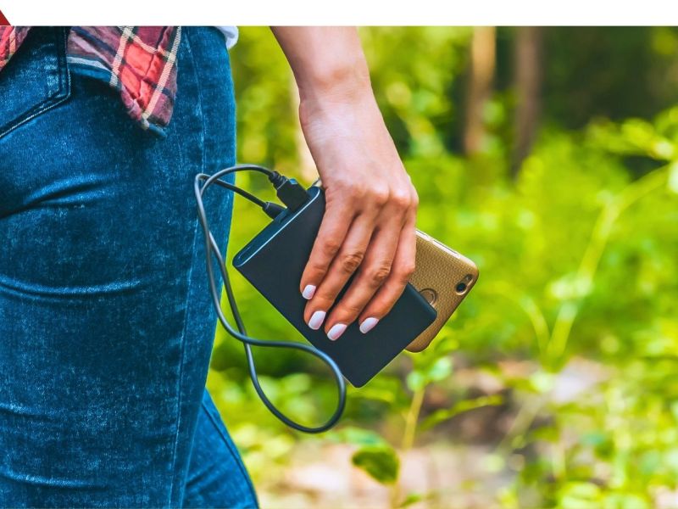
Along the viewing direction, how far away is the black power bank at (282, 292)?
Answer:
Around 84 centimeters
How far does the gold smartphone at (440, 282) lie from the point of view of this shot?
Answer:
Around 90 centimeters
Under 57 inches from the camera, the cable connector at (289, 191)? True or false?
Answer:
True
